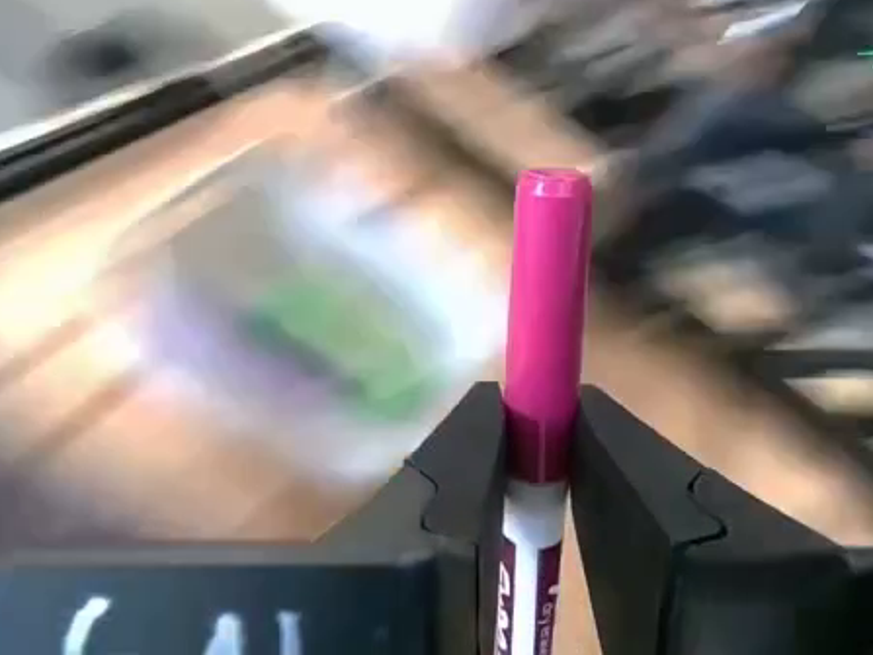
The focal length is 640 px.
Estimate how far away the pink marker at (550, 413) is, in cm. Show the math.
Real size: about 1.0 cm
Opposite edges: (506, 410), (574, 415)
Apparent size = sqrt((574 - 506)^2 + (415 - 410)^2) = 68 px
Depth = focal length * real size / apparent size = 640 * 1.0 / 68 = 9.4 cm
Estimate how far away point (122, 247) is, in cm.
40.5
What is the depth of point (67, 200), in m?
0.407
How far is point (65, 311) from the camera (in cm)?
36.2
